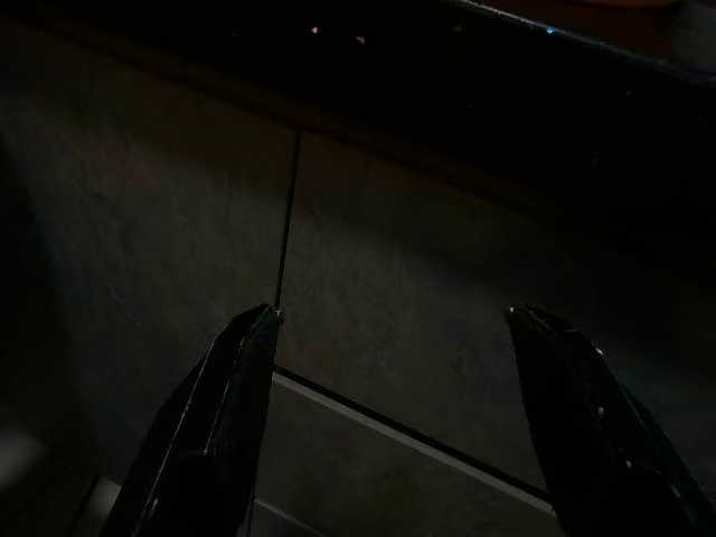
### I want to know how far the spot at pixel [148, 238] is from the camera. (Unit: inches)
10.7in

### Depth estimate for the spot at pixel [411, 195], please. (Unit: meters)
0.192m

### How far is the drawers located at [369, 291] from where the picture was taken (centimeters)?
22.8cm

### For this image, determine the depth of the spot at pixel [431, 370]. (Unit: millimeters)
241mm

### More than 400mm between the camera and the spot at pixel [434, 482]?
no

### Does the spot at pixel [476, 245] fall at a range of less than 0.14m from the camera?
no

